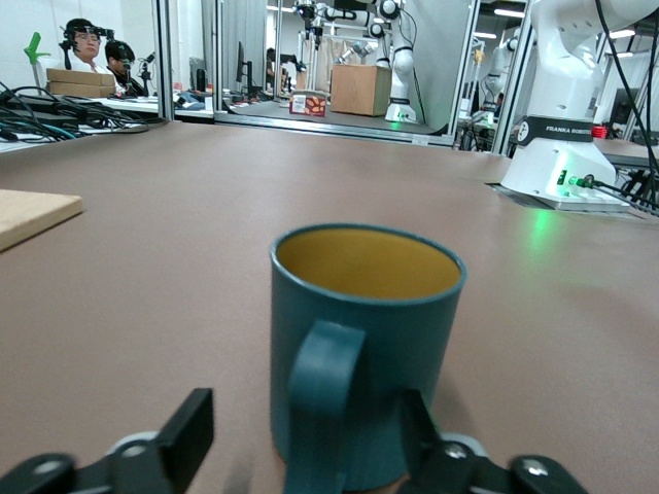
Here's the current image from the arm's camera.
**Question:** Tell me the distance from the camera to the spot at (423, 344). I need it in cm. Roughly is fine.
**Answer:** 14 cm.

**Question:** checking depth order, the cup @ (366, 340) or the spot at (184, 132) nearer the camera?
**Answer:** The cup @ (366, 340).

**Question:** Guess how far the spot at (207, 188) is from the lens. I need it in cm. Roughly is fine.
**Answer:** 61 cm.

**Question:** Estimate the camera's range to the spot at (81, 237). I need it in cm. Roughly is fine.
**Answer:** 39 cm.

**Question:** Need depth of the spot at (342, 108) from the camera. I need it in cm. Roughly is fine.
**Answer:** 274 cm.

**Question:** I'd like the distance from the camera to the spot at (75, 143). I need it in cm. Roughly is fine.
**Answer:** 85 cm.

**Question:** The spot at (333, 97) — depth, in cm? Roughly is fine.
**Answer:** 277 cm.

